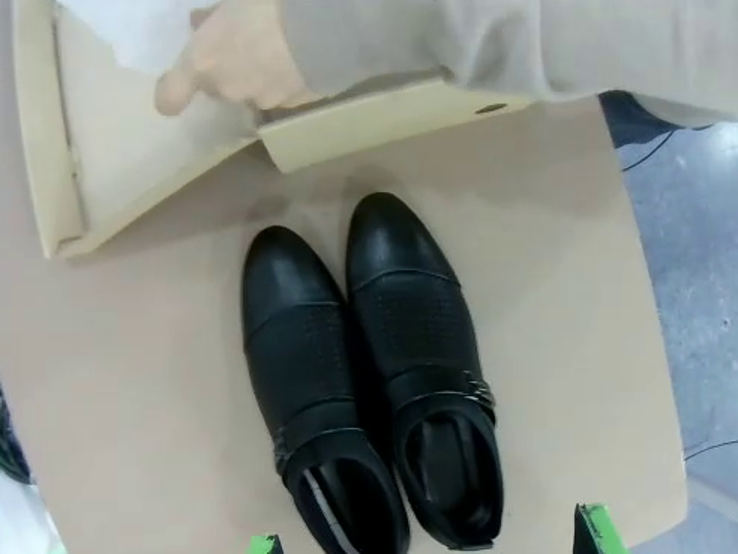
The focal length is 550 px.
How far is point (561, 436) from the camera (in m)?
0.433
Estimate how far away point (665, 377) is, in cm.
42.3
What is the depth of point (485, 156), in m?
0.402
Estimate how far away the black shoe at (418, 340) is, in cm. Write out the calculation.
Real size ≈ 26.4 cm
Edge pixels: (378, 194), (477, 547)
Size in the image = √((477 - 378)² + (547 - 194)²) = 367 px
Distance = focal length · real size / size in the image = 550 · 26.4 / 367 = 39.6 cm
